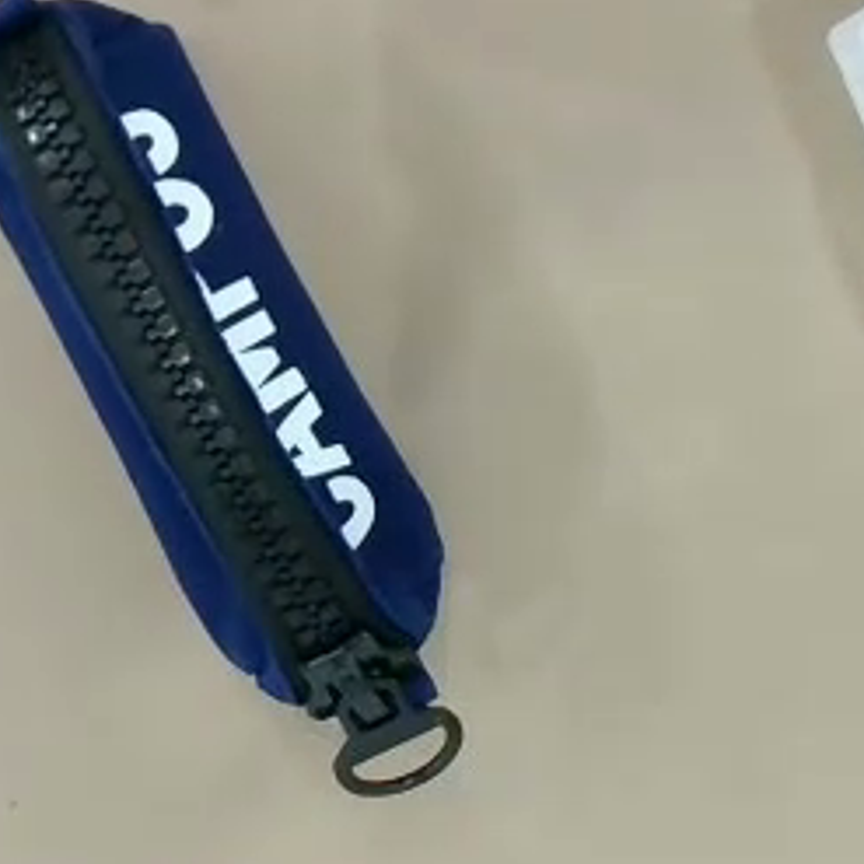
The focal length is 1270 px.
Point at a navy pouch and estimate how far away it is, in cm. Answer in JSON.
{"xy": [295, 526], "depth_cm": 31.9}
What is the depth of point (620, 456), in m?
0.42
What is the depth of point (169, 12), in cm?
37.3
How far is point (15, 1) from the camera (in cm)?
30.5
